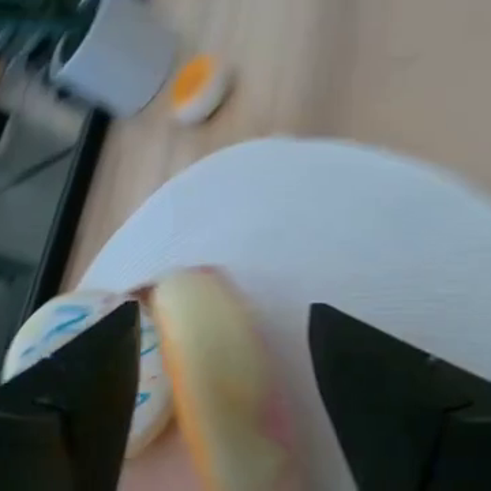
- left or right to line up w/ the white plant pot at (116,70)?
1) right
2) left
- 2
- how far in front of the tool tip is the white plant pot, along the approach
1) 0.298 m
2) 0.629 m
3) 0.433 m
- 1
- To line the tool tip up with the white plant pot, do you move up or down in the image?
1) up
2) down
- 1
